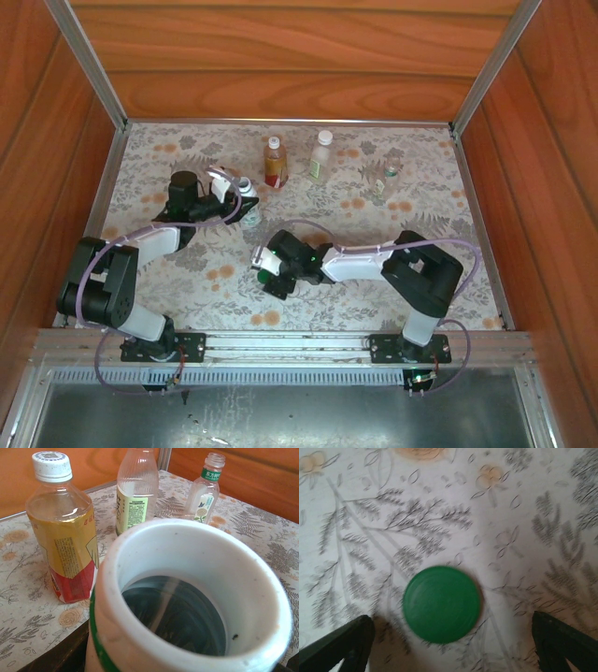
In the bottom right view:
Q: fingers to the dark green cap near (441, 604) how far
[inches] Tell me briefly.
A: Around 0.4 inches, I'd say.
